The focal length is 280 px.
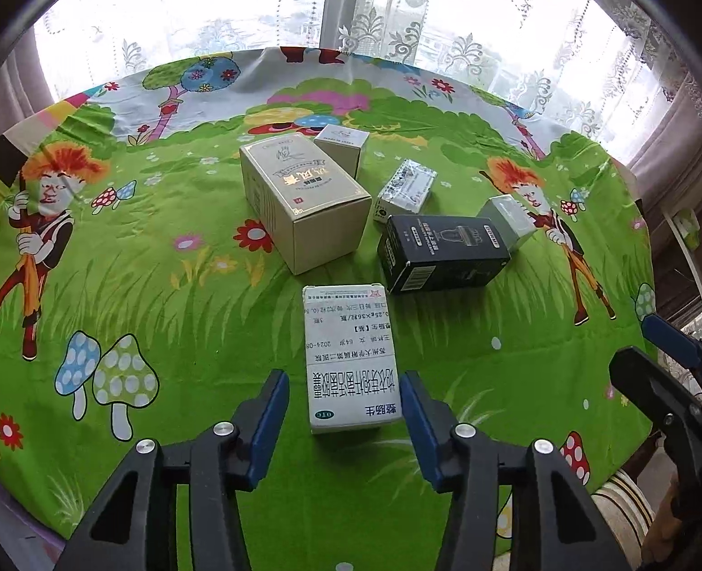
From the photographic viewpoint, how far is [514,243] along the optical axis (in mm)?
203

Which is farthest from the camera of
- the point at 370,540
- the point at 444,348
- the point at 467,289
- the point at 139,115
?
the point at 139,115

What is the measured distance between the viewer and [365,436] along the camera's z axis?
137 millimetres

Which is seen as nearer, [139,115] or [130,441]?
[130,441]

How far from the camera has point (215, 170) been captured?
23.1cm

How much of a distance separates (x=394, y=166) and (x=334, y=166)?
0.399 ft

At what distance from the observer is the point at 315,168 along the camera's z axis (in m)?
0.166

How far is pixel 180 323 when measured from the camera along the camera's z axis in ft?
0.491

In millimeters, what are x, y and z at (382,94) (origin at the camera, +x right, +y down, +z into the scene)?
(50, -291, 349)

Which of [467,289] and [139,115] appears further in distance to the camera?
[139,115]

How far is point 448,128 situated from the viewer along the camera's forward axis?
13.55 inches

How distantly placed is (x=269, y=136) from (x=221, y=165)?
0.236 feet

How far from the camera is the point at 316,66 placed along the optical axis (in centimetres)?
34.4

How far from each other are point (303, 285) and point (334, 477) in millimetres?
118

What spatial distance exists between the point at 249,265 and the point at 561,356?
0.261m

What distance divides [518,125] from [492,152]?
16.8 cm

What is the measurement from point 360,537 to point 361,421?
0.263 feet

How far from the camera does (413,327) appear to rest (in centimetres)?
17.5

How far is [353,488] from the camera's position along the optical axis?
4.76 inches

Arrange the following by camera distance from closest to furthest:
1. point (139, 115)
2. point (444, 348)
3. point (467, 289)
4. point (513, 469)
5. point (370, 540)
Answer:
point (513, 469) → point (370, 540) → point (444, 348) → point (467, 289) → point (139, 115)

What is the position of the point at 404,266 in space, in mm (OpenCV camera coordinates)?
(30, -11, 156)

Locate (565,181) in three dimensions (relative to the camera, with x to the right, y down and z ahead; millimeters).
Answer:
(340, -170, 322)
